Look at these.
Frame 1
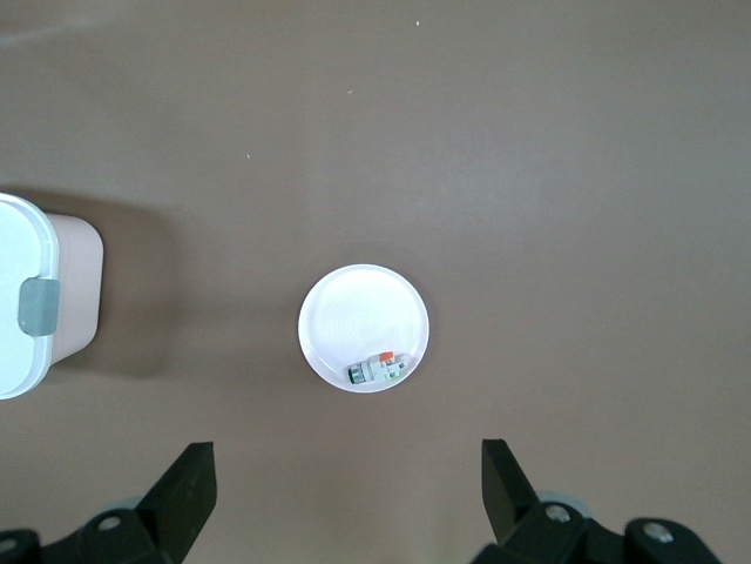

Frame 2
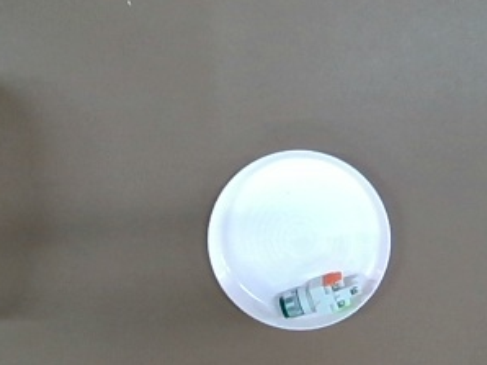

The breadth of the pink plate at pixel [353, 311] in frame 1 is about 0.185 m.
